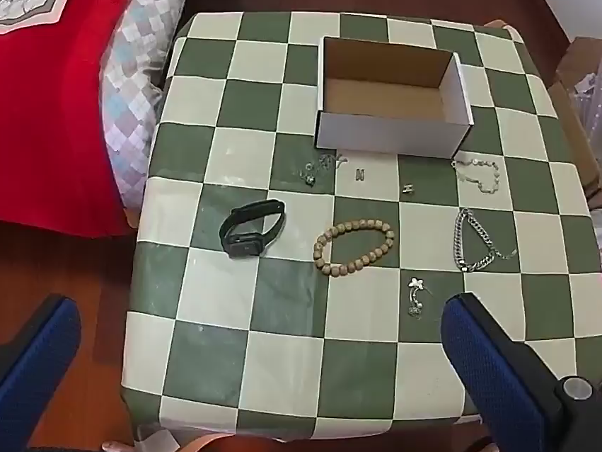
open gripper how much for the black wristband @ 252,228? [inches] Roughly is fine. 3 inches.
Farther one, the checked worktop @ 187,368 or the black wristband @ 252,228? The black wristband.
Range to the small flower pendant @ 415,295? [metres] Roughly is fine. 0.42 metres.
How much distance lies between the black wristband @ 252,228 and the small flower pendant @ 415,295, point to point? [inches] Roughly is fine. 7 inches.
